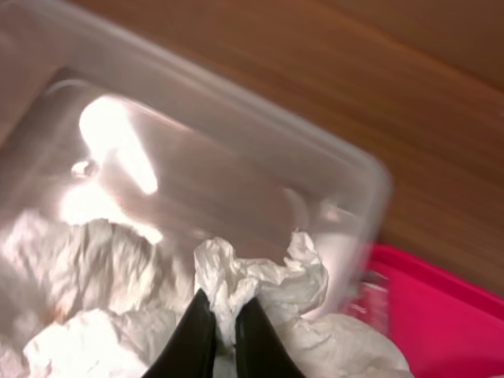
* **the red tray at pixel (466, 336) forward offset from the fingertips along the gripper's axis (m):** 0.152
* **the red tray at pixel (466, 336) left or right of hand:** right
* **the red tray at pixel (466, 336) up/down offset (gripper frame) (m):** 0.193 down
